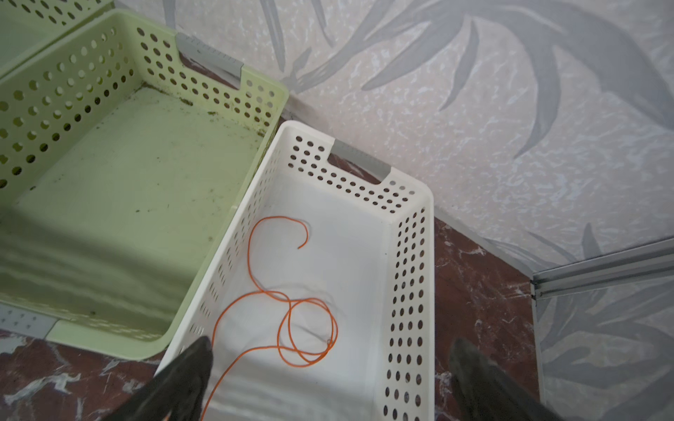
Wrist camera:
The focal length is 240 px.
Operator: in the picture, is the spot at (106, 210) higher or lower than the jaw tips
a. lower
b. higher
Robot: b.
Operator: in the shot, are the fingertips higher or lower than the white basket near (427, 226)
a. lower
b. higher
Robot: a.
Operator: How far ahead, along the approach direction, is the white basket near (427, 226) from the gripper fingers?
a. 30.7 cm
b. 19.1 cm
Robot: b.
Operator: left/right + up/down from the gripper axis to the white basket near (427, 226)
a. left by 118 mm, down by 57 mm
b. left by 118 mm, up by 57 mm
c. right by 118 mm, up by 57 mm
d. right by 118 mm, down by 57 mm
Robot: d.
